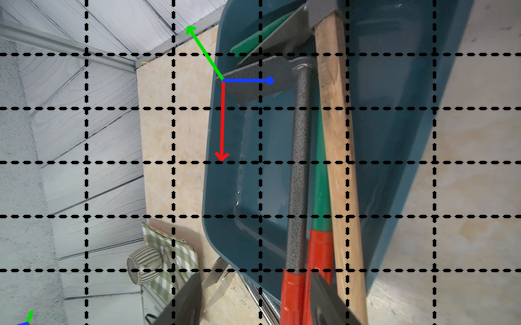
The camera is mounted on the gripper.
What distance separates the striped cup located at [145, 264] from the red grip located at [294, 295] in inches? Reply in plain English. Best guess: 19.6 in.
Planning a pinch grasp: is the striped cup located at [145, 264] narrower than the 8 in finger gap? Yes.
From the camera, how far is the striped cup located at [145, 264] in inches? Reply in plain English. Looks like 20.4 in.
